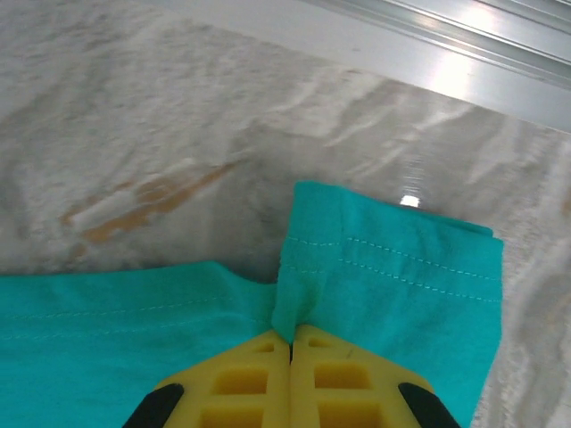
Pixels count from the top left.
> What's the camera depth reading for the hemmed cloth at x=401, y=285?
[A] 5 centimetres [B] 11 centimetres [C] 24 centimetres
B
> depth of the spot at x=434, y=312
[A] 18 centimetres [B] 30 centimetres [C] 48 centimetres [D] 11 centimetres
D
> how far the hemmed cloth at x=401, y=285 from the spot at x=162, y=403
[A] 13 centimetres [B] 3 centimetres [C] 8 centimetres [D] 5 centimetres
C
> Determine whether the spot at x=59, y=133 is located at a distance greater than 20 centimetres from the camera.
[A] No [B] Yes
A
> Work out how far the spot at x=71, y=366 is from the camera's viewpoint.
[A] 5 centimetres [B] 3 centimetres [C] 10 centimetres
C
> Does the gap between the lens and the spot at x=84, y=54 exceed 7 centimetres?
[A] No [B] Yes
B
